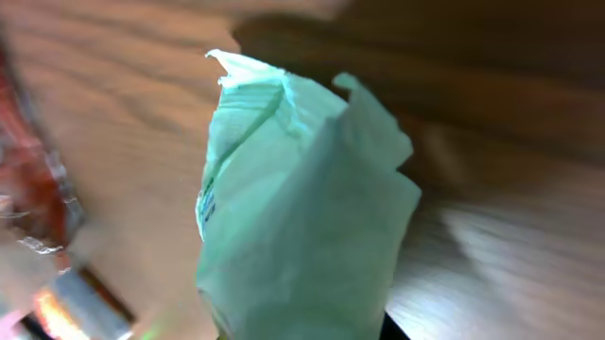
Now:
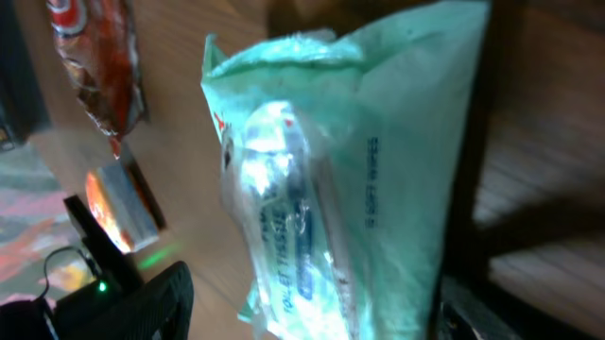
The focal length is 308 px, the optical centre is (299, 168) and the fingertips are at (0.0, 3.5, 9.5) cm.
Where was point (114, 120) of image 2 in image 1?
[54, 235]
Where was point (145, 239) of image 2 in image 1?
[117, 338]
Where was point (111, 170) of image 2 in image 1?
[64, 280]
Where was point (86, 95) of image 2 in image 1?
[19, 220]
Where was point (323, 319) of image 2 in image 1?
out of view
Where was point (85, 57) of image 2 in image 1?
[8, 186]
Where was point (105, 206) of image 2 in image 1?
[66, 320]
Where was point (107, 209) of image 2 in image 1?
[69, 322]
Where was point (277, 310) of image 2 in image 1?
out of view
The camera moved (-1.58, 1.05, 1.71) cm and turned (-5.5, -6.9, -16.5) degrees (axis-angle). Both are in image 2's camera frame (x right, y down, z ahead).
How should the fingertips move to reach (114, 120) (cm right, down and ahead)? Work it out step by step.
Same point in image 1: (54, 235)
Lens distortion: small
With the camera's turn undone = (54, 235) rotated by (5.5, 6.9, 16.5) degrees = (106, 140)
Parallax in y = 140 − 120 = 20 px
Pixels from centre = 140 − 168 = -28 px
Depth = (focal length × move down − pixels from centre × move ahead) / parallax = (308 × 1.05 − (-28) × 1.71) / 20 = (323.4 − (-47.88)) / 20 = 371.28 / 20 = 18.6 cm
Right of the camera ≈ -11.3 cm
Down from the camera ≈ -3.0 cm
From the fingertips = (right, down, depth) − fingertips = (-11.3, -3.0, 18.6) − (0.0, 3.5, 9.5) = (-11.3, -6.5, 9.1) cm
Would closing now pinch that exact spot? no
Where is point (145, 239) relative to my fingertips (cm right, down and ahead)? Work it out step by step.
Same point in image 1: (117, 338)
Lens distortion: small
With the camera's turn undone = (117, 338) rotated by (5.5, 6.9, 16.5) degrees = (137, 245)
Parallax in x = 137 − 145 = -8 px, too small to triangulate
Estimated depth ≈ 24.6 cm
Right of the camera ≈ -12.5 cm
Down from the camera ≈ 5.7 cm
From the fingertips = (right, down, depth) − fingertips = (-12.5, 5.7, 24.6) − (0.0, 3.5, 9.5) = (-12.5, 2.2, 15.1) cm
Would closing now pinch that exact spot? no
